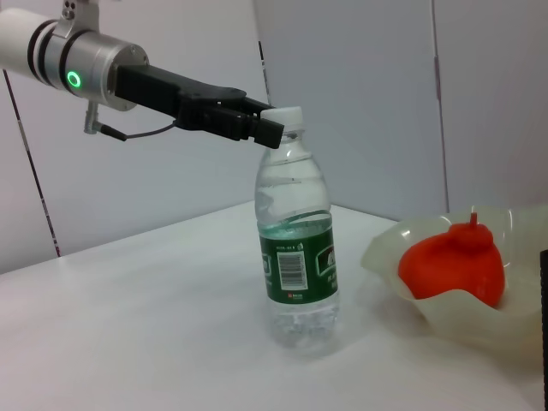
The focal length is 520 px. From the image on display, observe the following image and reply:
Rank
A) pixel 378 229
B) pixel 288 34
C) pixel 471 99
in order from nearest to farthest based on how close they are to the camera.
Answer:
pixel 471 99 → pixel 378 229 → pixel 288 34

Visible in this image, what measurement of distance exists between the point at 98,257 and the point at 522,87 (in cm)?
60.6

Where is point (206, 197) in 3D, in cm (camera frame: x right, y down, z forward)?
(-12.9, -1.6, 91.6)

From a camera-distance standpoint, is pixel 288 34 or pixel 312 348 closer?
pixel 312 348

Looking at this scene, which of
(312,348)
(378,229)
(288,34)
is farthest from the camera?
(288,34)

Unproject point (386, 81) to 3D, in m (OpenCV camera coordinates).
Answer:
(0.135, -0.158, 0.660)

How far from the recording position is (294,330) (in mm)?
461

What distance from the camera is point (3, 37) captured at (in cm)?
42.3

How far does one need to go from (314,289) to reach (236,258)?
262mm

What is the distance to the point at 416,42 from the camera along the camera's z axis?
0.598 meters

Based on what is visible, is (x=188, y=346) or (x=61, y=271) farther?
(x=61, y=271)

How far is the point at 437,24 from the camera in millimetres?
565

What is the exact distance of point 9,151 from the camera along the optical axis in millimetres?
759

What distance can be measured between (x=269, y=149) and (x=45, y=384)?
283 mm

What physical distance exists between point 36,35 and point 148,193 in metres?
0.464

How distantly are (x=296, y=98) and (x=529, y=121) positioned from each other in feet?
1.386

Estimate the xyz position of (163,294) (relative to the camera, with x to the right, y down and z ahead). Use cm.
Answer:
(-13.6, 10.3, 60.5)

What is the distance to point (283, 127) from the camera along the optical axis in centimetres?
40.9

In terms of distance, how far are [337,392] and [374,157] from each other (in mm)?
409

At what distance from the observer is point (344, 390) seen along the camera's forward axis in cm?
38.2

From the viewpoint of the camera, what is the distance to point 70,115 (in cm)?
78.9

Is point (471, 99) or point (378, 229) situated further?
point (378, 229)

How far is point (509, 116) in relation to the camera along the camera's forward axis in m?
0.522
